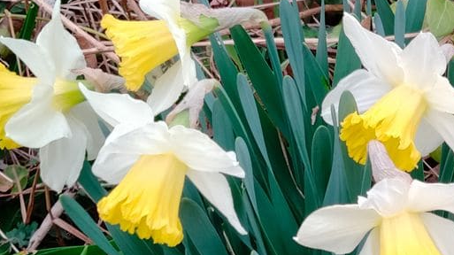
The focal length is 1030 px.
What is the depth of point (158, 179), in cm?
43.1
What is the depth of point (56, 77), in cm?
47.3
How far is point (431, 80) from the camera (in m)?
0.434
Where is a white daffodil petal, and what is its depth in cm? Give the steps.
Pixel: (337, 227)
Edge pixels: (295, 238), (379, 217)
Apparent size = sqrt((379 - 295)**2 + (238 - 217)**2) = 87 px
True size ~ 3.6 cm
Depth = focal length * true size / apparent size = 1030 * 3.6 / 87 = 42.6 cm
